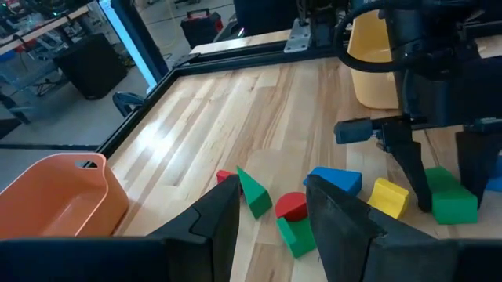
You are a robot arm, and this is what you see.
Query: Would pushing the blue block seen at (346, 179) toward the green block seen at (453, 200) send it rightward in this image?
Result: Yes.
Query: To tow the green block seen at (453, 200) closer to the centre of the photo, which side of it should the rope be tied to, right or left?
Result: Left.
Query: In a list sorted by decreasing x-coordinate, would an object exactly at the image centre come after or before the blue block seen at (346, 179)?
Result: After.
